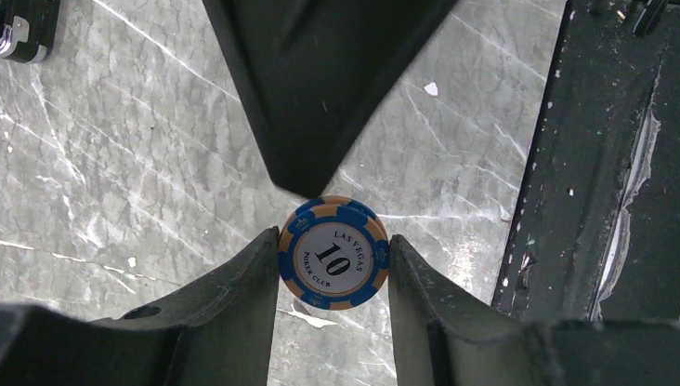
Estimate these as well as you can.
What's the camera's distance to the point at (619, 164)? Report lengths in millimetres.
It's roughly 255 mm from the lens.
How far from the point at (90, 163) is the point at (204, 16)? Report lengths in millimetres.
Straight line: 133 mm.
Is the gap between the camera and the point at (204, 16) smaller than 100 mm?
No.
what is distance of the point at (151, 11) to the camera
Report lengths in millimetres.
Somewhere near 282 mm.
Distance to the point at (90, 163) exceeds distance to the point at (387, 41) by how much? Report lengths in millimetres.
213 mm.
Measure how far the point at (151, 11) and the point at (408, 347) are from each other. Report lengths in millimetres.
Best guess: 287 mm.
